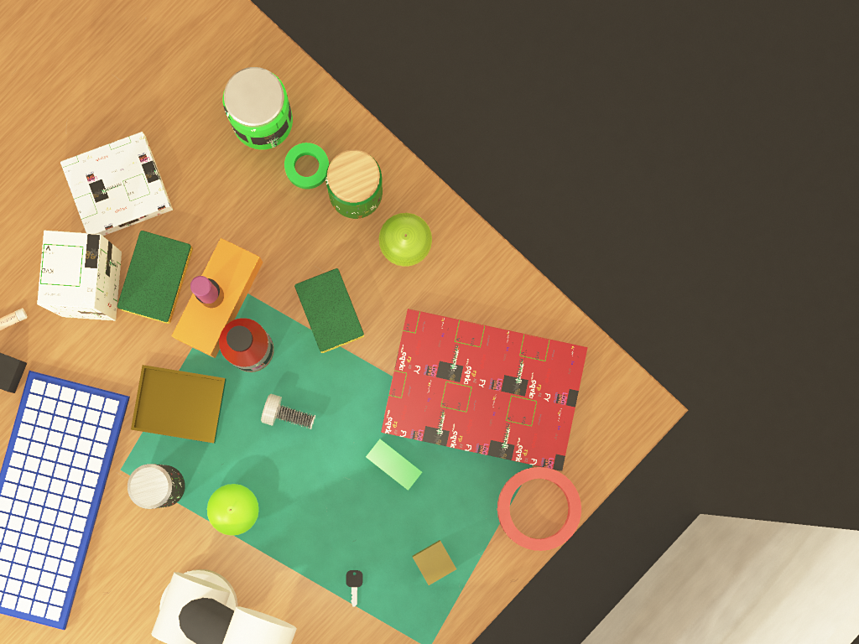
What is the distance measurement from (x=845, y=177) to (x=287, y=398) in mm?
1379

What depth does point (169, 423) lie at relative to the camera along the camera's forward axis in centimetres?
215.1

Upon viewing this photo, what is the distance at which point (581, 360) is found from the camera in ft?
7.065

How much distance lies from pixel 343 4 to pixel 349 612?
4.461ft

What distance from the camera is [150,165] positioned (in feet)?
7.067

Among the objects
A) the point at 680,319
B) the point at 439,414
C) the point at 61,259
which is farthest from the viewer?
the point at 680,319

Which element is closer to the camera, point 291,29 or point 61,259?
point 61,259

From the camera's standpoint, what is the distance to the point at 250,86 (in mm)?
2054

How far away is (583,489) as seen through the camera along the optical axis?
215.9 centimetres

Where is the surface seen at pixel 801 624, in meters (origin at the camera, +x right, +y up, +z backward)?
(0.413, -0.336, -1.890)

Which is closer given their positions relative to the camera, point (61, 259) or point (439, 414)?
point (61, 259)

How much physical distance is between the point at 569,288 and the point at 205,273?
1094 millimetres

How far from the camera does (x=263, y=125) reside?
6.758 feet

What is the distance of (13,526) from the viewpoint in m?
2.123

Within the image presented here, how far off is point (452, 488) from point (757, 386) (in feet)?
3.521

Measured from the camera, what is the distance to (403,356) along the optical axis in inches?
84.62

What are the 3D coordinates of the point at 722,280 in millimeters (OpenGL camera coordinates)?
(531, 75, -3080)
